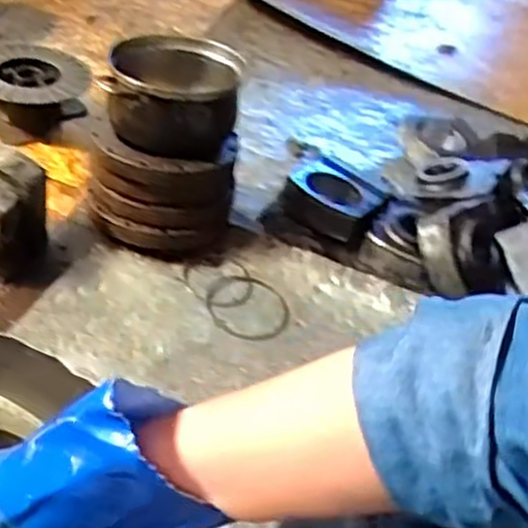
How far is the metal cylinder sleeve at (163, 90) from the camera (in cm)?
125.0
